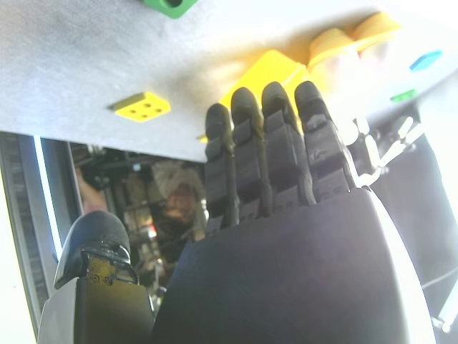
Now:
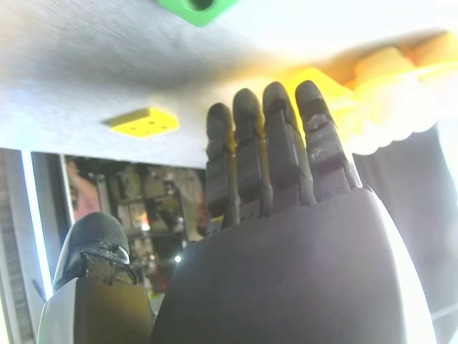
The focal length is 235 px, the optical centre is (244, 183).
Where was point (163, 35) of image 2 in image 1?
[150, 27]
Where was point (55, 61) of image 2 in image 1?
[73, 51]
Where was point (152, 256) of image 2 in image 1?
[159, 260]
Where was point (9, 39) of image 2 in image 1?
[43, 34]
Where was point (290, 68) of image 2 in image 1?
[254, 51]
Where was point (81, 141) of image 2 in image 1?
[90, 128]
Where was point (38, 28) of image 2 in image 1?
[63, 25]
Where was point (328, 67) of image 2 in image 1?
[285, 48]
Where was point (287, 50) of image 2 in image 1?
[248, 35]
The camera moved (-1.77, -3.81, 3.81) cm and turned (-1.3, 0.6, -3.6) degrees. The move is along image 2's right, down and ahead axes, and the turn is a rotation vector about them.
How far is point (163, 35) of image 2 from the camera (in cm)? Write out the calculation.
In image 1: (150, 27)
Lens distortion: small
With the camera's turn undone = (150, 27) rotated by (1.3, -0.6, 3.6) degrees = (156, 13)
Disparity in y = 13 - 35 = -22 px
Pixels from centre = 13 - 183 = -170 px
Depth = (focal length × move down - pixels from centre × move ahead) / disparity = (235 × (-3.81) - (-170) × 3.81) / (-22) = (-895.35 - (-647.7)) / (-22) = -247.65 / (-22) = 11.3 cm
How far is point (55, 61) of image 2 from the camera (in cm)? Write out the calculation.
In image 1: (73, 51)
Lens distortion: small
With the camera's turn undone = (73, 51) rotated by (1.3, -0.6, 3.6) degrees = (76, 32)
Disparity in y = 32 - 61 = -29 px
Pixels from centre = 32 - 183 = -151 px
Depth = (focal length × move down - pixels from centre × move ahead) / disparity = (235 × (-3.81) - (-151) × 3.81) / (-29) = (-895.35 - (-575.31)) / (-29) = -320.04 / (-29) = 11.0 cm
